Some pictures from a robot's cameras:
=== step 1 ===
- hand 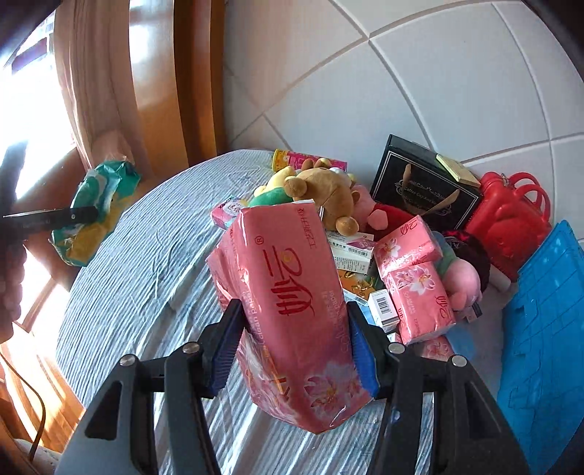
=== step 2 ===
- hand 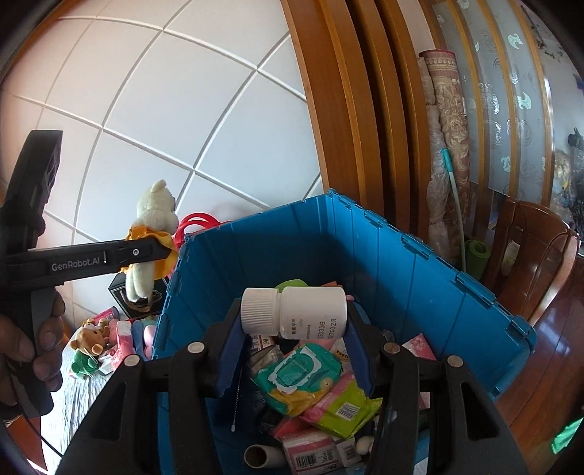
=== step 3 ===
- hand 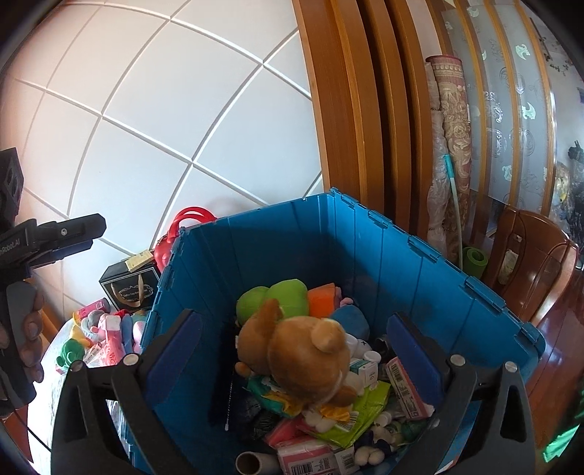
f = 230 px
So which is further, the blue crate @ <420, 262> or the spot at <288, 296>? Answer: the spot at <288, 296>
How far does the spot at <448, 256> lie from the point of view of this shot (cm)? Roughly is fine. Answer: 103 cm
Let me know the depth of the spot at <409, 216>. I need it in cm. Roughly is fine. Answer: 86 cm
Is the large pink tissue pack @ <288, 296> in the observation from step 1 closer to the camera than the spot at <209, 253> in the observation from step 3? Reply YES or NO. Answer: YES
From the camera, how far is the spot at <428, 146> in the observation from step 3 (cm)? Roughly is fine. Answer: 73 cm
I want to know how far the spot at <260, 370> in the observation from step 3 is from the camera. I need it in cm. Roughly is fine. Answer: 30 cm
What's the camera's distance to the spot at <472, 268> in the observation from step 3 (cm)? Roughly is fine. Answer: 93 cm
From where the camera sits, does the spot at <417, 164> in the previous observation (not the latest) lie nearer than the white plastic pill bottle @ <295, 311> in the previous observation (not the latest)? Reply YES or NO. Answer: NO
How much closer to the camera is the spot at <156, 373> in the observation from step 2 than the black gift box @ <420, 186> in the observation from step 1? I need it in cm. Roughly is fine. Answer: 41 cm
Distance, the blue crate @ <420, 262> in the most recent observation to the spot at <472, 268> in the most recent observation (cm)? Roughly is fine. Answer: 103 cm
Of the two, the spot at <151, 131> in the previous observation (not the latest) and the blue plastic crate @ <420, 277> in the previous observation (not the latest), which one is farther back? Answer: the spot at <151, 131> in the previous observation (not the latest)
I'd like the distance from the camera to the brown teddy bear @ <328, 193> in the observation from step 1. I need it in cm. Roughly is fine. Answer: 36 cm
